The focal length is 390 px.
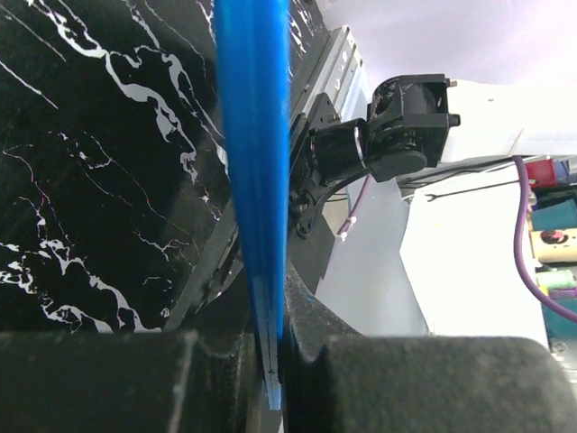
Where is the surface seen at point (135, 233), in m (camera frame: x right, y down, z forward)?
(-0.093, 0.010, 0.234)

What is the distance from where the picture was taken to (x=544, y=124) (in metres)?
0.34

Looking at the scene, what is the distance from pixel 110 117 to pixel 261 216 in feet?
0.68

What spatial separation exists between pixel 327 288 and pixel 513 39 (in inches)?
18.30

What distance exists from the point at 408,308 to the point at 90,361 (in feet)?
2.33

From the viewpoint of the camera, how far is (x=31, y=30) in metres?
0.20

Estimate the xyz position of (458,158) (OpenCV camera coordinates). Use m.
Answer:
(0.156, -0.053, 0.363)

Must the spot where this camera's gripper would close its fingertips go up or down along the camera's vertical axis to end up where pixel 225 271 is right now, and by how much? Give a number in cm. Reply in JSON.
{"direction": "down", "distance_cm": 2.4}

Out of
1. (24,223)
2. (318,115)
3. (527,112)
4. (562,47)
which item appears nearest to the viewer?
(24,223)

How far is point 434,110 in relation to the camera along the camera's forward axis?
1.167 feet

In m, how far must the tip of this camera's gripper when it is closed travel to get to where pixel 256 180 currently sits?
0.10

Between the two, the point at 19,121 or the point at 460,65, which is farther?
the point at 460,65

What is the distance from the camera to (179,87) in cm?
28.7

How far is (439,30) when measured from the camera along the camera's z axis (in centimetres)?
59.5

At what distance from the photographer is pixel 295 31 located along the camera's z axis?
47.3cm

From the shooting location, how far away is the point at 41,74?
199 mm

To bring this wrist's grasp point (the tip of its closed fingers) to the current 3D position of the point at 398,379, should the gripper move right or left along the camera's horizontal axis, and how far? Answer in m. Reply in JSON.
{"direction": "right", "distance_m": 0.016}

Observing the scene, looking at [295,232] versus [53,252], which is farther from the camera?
[295,232]

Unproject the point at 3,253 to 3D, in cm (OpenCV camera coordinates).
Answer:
(-13.0, 1.7, 17.1)

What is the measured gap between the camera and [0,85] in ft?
0.59

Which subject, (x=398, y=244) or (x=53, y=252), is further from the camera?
(x=398, y=244)

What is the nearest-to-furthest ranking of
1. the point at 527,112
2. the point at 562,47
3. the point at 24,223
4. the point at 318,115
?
1. the point at 24,223
2. the point at 527,112
3. the point at 318,115
4. the point at 562,47

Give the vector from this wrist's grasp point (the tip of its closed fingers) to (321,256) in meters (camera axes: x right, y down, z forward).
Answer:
(0.044, 0.026, 0.287)

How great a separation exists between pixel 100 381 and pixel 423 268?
0.82 metres

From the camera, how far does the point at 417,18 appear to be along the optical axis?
59.2 cm

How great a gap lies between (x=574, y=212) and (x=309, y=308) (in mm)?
3286

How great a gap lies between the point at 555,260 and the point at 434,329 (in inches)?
90.23
